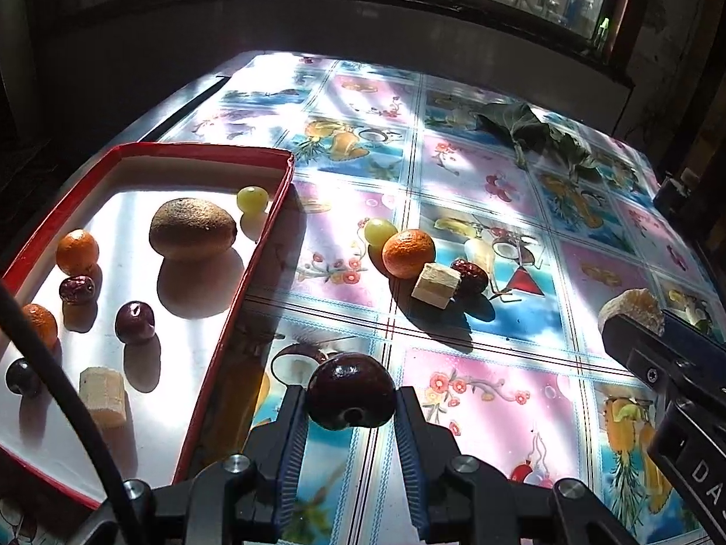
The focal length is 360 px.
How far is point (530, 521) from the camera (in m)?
0.06
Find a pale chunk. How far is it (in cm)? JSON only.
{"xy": [103, 388], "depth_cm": 15.2}
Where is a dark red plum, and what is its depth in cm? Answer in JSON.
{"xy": [351, 390], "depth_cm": 11.5}
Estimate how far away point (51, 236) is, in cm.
22.9
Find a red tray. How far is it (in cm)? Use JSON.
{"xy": [233, 311], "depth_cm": 18.9}
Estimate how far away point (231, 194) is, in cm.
29.2
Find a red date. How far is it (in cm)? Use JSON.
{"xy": [470, 276], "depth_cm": 24.0}
